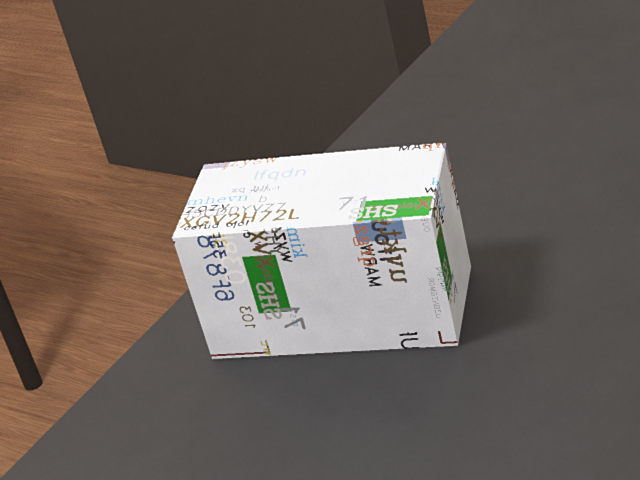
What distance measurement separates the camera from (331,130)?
236.8 cm

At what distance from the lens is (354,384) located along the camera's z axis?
712 millimetres

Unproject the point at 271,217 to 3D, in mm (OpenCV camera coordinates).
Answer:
(-22, -10, 705)

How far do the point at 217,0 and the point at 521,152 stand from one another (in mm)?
1549

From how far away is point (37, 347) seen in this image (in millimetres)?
2315

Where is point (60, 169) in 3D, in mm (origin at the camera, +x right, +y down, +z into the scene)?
(-471, -128, 2760)

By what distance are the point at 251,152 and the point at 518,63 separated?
159.1 centimetres

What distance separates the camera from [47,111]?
2.964m

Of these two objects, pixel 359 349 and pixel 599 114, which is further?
pixel 599 114

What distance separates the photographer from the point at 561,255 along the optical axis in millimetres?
759

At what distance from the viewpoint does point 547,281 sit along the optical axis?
74.5 centimetres

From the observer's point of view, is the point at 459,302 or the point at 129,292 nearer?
the point at 459,302

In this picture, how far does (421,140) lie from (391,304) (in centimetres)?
19.2

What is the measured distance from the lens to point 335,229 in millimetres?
690

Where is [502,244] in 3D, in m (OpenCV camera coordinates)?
(0.093, 0.002, 0.778)

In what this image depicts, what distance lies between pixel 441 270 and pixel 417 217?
3.0 centimetres

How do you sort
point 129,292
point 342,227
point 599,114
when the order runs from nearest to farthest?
point 342,227
point 599,114
point 129,292

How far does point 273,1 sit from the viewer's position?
7.460 feet

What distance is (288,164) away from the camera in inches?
29.16

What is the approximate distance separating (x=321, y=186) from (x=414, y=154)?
4.7 centimetres

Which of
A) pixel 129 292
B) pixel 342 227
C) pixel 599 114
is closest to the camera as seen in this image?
pixel 342 227

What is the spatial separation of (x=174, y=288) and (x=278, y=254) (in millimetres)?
1675

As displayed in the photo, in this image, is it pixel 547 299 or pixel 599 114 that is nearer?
pixel 547 299
